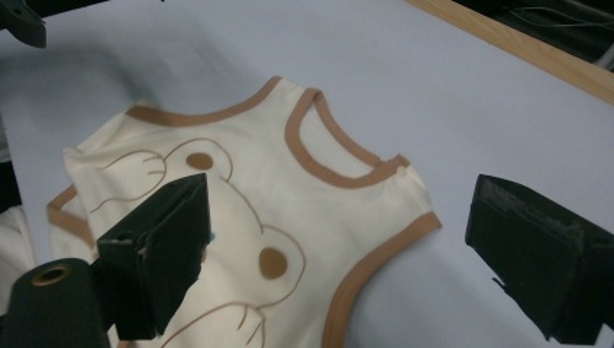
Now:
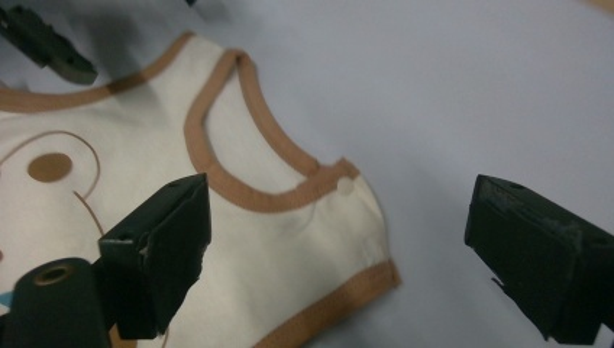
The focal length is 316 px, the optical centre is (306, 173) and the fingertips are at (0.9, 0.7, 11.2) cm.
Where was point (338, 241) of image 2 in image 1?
[401, 202]
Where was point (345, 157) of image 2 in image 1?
[400, 153]
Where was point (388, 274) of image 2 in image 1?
[434, 220]
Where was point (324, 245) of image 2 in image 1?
[392, 204]
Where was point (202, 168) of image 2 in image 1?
[304, 163]
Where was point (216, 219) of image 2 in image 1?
[318, 194]
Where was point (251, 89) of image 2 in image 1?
[325, 115]
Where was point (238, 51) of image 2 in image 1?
[315, 90]
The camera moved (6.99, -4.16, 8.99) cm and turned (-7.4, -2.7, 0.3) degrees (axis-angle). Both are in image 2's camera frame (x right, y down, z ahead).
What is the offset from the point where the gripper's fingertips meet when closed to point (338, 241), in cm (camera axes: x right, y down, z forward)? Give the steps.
In image 1: (401, 202)
Lens distortion: small
Corrected for the turn = (401, 202) rotated by (7.4, 2.7, -0.3) degrees = (417, 161)
Shift in y = 161 - 241 = -80 px
Pixels from centre = 161 - 173 = -12 px
Depth = (focal length * move down - pixels from centre * move ahead) / shift = (316 * (-4.16) - (-12) * 8.99) / (-80) = (-1314.56 - (-107.88)) / (-80) = -1206.68 / (-80) = 15.1 cm
Right of the camera = (x - centre x) * depth / focal length = (338 - 306) * 15.1 / 316 = 1.5 cm
Down from the camera = (y - centre y) * depth / focal length = (241 - 173) * 15.1 / 316 = 3.2 cm
From the fingertips = (right, down, depth) - fingertips = (1.5, 3.2, 15.1) - (0.9, 0.7, 11.2) = (0.6, 2.5, 3.9) cm
If I closed now, would that point be between the fingertips? no
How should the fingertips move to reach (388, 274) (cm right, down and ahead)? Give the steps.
In image 1: (434, 220)
Lens distortion: small
Corrected for the turn = (434, 220) rotated by (7.4, 2.7, -0.3) degrees = (450, 179)
Shift in y = 179 - 274 = -95 px
Pixels from centre = 179 - 173 = 6 px
Depth = (focal length * move down - pixels from centre * move ahead) / shift = (316 * (-4.16) - 6 * 8.99) / (-95) = (-1314.56 - 53.94) / (-95) = -1368.5 / (-95) = 14.4 cm
Right of the camera = (x - centre x) * depth / focal length = (388 - 306) * 14.4 / 316 = 3.7 cm
Down from the camera = (y - centre y) * depth / focal length = (274 - 173) * 14.4 / 316 = 4.6 cm
From the fingertips = (right, down, depth) - fingertips = (3.7, 4.6, 14.4) - (0.9, 0.7, 11.2) = (2.8, 3.9, 3.2) cm
If I closed now, would that point be between the fingertips? no
